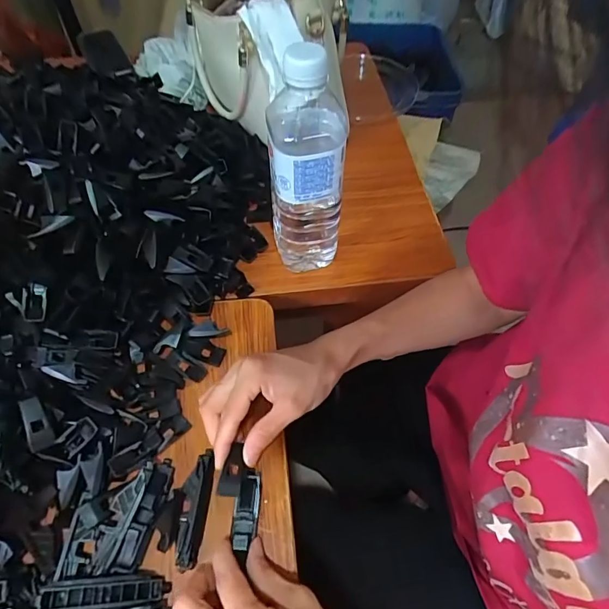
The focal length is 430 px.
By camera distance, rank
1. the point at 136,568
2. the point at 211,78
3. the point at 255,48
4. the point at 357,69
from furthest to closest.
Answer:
the point at 357,69 → the point at 211,78 → the point at 255,48 → the point at 136,568

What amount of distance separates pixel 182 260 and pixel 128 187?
0.093 meters

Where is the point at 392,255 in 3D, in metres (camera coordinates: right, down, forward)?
(0.097, -0.054, 0.477)

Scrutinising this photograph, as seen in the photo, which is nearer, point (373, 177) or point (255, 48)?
point (255, 48)

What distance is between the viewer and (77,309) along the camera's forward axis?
15.37 inches

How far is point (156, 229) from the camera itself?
42.5 centimetres

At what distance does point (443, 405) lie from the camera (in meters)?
0.452

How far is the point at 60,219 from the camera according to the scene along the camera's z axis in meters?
0.386

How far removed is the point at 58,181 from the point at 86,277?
0.298 feet

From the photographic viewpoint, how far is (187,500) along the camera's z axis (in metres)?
0.336

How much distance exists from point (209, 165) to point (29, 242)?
19.6 centimetres

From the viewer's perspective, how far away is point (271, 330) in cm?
42.6

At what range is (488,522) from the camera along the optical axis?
0.325m

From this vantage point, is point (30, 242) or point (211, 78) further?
point (211, 78)

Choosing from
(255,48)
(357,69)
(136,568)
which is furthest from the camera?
(357,69)

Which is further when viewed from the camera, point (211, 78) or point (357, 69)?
point (357, 69)

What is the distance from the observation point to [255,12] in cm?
42.3

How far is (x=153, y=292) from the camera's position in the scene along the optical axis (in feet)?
1.349

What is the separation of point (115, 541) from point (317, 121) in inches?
14.45

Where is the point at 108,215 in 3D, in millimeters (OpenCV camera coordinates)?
(-194, -88, 430)

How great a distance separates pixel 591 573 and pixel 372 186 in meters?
0.424

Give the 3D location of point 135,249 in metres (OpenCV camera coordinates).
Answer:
(-0.163, -0.053, 0.419)

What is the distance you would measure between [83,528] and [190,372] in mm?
140
